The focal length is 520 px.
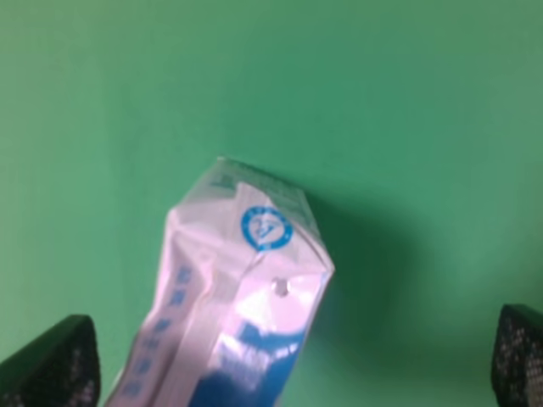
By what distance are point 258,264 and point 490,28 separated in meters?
0.160

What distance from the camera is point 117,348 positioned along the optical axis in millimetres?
239

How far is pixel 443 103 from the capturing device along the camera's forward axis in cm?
22.4

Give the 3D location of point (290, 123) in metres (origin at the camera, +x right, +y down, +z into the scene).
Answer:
(0.007, -0.035, 0.224)

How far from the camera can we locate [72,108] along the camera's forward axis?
0.727ft

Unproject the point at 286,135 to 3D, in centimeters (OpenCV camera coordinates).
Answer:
(0.6, -3.0, 22.4)

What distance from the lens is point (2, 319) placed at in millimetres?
236

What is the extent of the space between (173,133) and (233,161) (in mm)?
28

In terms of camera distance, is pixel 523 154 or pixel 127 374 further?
pixel 523 154

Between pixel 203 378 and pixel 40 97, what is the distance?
150 mm

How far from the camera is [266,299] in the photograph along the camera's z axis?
129mm

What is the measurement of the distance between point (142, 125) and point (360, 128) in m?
0.094

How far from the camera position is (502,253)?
0.766 feet

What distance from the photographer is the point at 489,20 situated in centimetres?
21.9

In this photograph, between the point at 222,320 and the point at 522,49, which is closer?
the point at 222,320

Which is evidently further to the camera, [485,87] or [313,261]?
[485,87]

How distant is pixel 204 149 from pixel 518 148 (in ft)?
0.449

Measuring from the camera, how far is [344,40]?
0.720ft

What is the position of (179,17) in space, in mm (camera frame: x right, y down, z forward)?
(-39, -78, 217)

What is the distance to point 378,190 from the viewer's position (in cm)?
22.9

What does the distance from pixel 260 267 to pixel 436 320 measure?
0.141 meters
